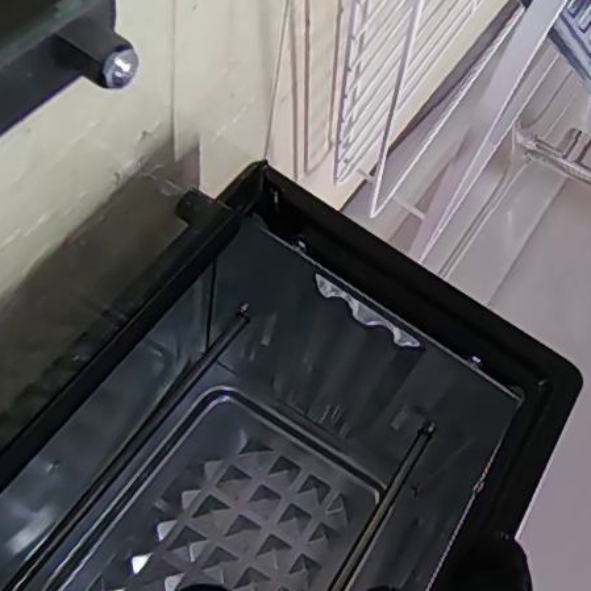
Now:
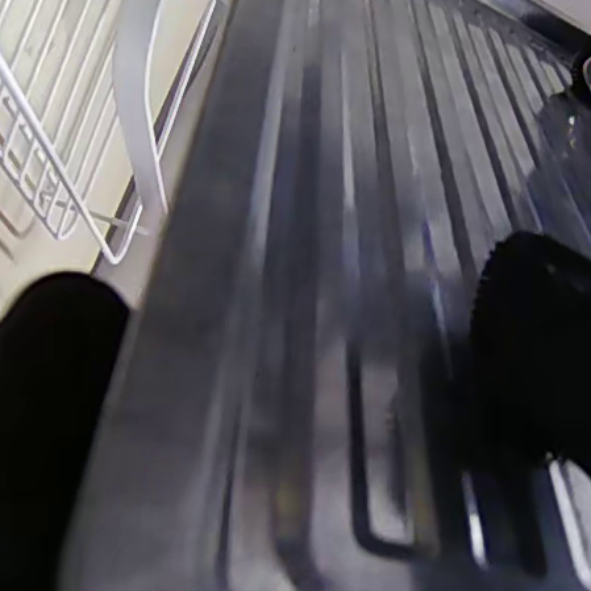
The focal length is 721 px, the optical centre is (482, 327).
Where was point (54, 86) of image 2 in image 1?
[393, 57]
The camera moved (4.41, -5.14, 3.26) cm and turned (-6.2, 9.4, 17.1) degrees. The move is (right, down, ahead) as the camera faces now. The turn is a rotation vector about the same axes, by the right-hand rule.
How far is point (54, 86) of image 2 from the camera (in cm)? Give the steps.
Same point in image 1: (393, 57)
Lens distortion: small
With the camera's turn undone = (393, 57) rotated by (6.2, -9.4, -17.1) degrees = (167, 11)
Shift in x = 167 - 54 = 113 px
Pixels from centre = 167 - 482 = -315 px
Depth = (focal length * move right - pixels from centre * move ahead) / shift = (721 * 4.41 - (-315) * 3.26) / 113 = (3179.61 - (-1026.9)) / 113 = 4206.51 / 113 = 37.2 cm
